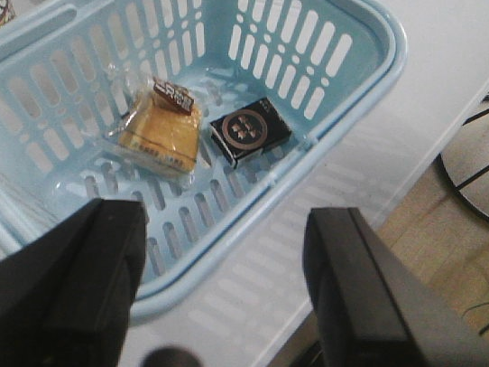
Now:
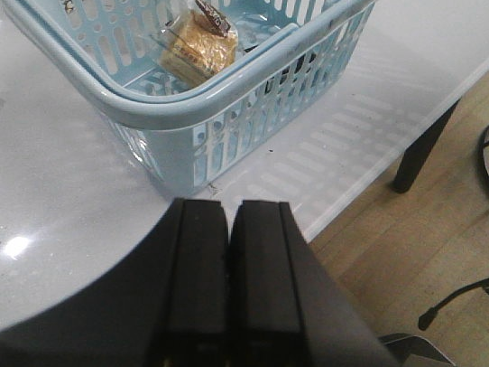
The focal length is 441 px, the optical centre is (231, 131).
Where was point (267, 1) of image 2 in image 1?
[233, 58]
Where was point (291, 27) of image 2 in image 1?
[272, 178]
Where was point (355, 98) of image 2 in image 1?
[327, 168]
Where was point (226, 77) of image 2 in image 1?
[201, 259]
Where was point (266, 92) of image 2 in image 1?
hidden
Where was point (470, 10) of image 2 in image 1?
[440, 56]
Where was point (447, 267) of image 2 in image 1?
[406, 259]
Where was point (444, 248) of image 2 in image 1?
[402, 241]
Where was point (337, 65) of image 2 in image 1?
hidden
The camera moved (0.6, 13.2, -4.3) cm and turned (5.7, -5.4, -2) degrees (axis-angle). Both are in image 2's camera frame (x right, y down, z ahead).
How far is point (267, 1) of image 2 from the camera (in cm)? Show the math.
In image 1: (233, 58)
Lens distortion: small
Without the rotation = (233, 58) rotated by (-5.7, 5.4, 2) degrees = (276, 103)
Disparity in y = 103 - 1 = 102 px
Pixels from centre = 103 - 131 = -28 px
Depth = (focal length * move down - pixels from centre * move ahead) / disparity = (441 * 13.2 - (-28) * (-4.3)) / 102 = (5821.2 - 120.4) / 102 = 5700.8 / 102 = 55.9 cm
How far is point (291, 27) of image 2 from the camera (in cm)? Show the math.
In image 1: (272, 178)
Lens distortion: small
Without the rotation = (272, 178) rotated by (-5.7, 5.4, 2) degrees = (313, 226)
Disparity in y = 226 - 27 = 199 px
Pixels from centre = 226 - 131 = 95 px
Depth = (focal length * move down - pixels from centre * move ahead) / disparity = (441 * 13.2 - 95 * (-4.3)) / 199 = (5821.2 - (-408.5)) / 199 = 6229.7 / 199 = 31.3 cm
